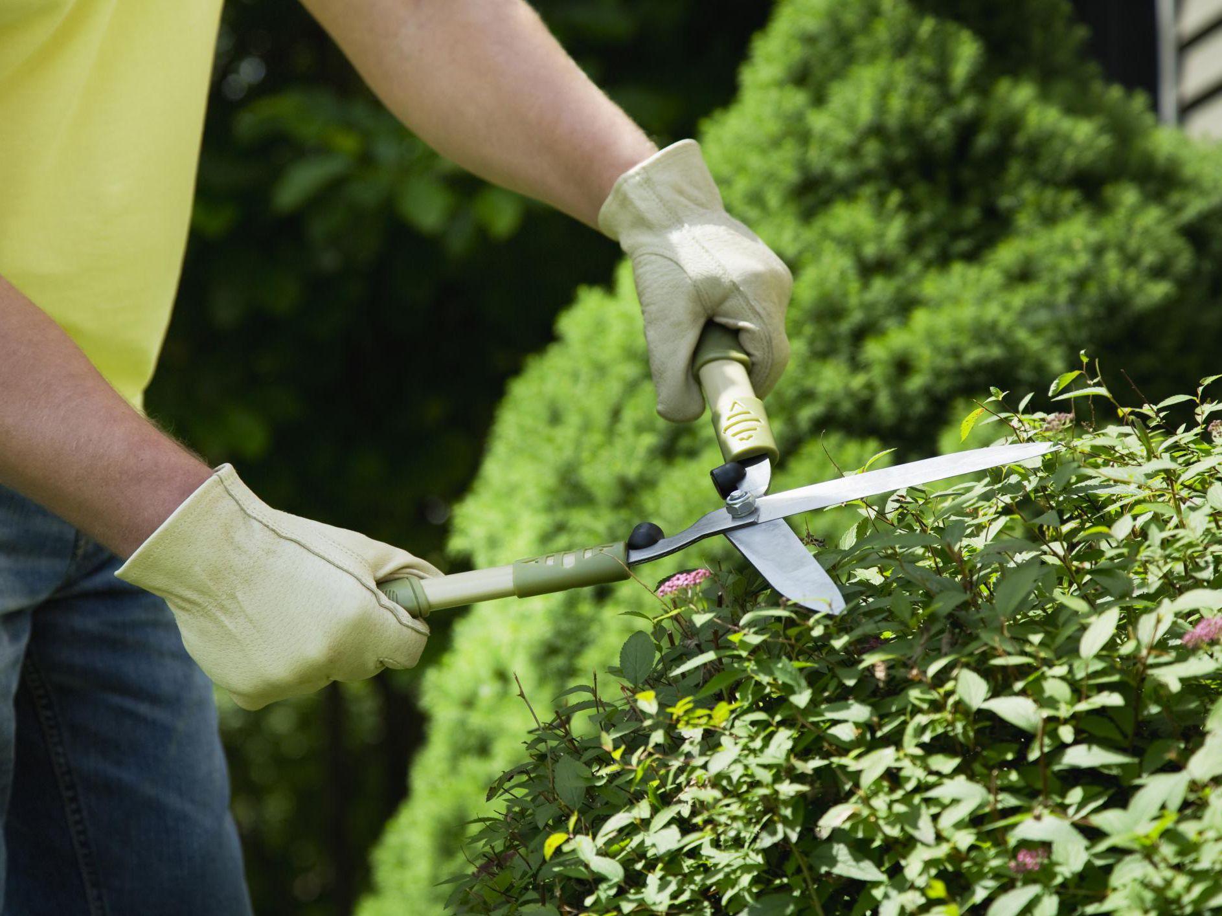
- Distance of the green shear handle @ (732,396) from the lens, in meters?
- 1.325 meters
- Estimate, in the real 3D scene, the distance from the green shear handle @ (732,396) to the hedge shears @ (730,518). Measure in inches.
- 5.3 inches
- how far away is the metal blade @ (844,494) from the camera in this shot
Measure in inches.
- 46.1 inches
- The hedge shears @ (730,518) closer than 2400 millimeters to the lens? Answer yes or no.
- yes
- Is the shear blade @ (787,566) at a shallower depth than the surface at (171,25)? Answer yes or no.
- yes
